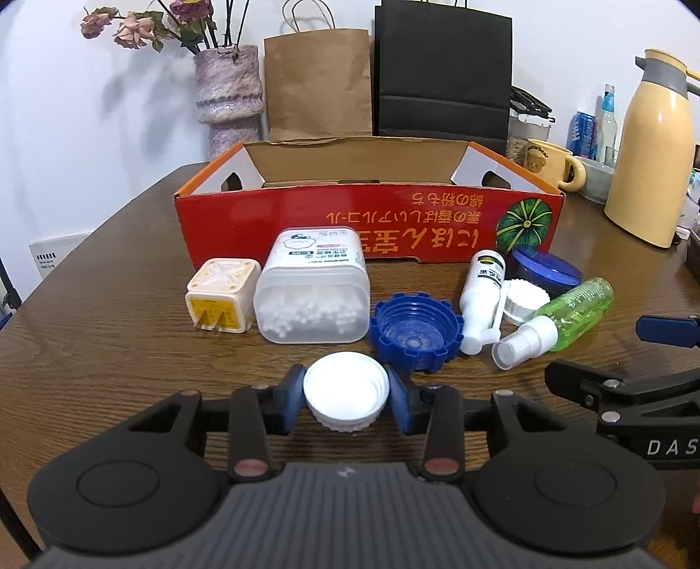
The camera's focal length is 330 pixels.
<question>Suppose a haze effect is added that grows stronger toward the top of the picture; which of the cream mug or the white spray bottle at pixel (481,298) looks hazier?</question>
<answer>the cream mug</answer>
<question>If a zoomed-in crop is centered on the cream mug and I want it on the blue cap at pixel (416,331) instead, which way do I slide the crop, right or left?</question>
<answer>left</answer>
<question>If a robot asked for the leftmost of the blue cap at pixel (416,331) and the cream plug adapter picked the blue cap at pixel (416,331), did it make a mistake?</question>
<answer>yes</answer>
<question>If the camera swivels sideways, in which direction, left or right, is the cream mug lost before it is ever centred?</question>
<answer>left</answer>
